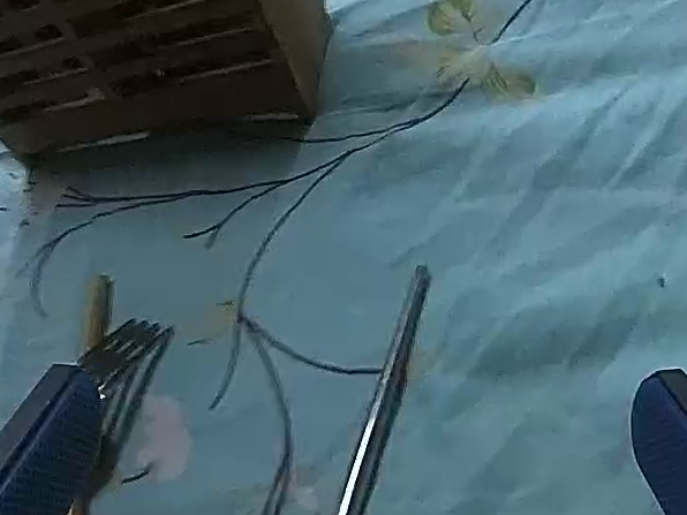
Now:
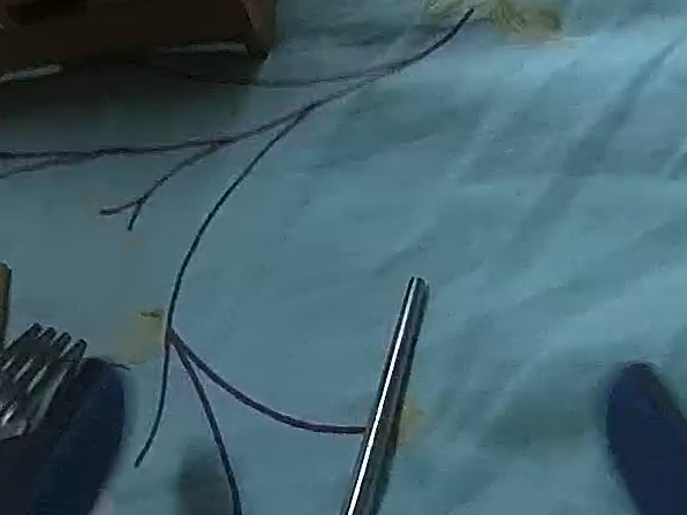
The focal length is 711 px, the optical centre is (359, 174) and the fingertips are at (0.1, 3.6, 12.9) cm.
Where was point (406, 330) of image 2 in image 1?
[413, 302]
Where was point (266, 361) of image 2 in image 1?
[314, 329]
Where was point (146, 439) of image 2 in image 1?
[220, 390]
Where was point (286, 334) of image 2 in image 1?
[329, 309]
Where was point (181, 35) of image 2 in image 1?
[247, 107]
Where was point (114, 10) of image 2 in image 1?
[196, 86]
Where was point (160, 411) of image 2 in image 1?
[231, 370]
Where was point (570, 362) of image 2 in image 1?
[535, 315]
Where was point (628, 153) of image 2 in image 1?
[584, 172]
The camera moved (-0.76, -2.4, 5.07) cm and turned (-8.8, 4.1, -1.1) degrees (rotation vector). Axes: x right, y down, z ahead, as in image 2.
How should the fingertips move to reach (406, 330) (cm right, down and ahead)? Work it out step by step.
Match in image 1: (413, 302)
Lens distortion: small
Without the rotation = (413, 302) rotated by (8.8, -4.1, 1.1) degrees = (360, 192)
Shift in y = 192 - 330 = -138 px
Pixels from centre = 192 - 174 = 18 px
Depth = (focal length * move down - pixels from centre * move ahead) / shift = (711 * (-2.4) - 18 * 5.07) / (-138) = (-1706.4 - 91.26) / (-138) = -1797.66 / (-138) = 13.0 cm
Right of the camera = (x - centre x) * depth / focal length = (406 - 359) * 13.0 / 711 = 0.9 cm
Down from the camera = (y - centre y) * depth / focal length = (330 - 174) * 13.0 / 711 = 2.9 cm
Offset = (right, down, depth) - fingertips = (0.9, 2.9, 13.0) - (0.1, 3.6, 12.9) = (0.8, -0.7, 0.1) cm
If I closed now, would that point be between the fingertips? yes
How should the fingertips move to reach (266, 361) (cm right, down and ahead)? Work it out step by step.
Match in image 1: (314, 329)
Lens distortion: small
Without the rotation = (314, 329) rotated by (8.8, -4.1, 1.1) degrees = (262, 217)
Shift in y = 217 - 361 = -144 px
Pixels from centre = 217 - 174 = 43 px
Depth = (focal length * move down - pixels from centre * move ahead) / shift = (711 * (-2.4) - 43 * 5.07) / (-144) = (-1706.4 - 218.01) / (-144) = -1924.41 / (-144) = 13.4 cm
Right of the camera = (x - centre x) * depth / focal length = (266 - 359) * 13.4 / 711 = -1.8 cm
Down from the camera = (y - centre y) * depth / focal length = (361 - 174) * 13.4 / 711 = 3.5 cm
Offset = (right, down, depth) - fingertips = (-1.8, 3.5, 13.4) - (0.1, 3.6, 12.9) = (-1.9, -0.1, 0.5) cm
If I closed now, would that point be between the fingertips? yes
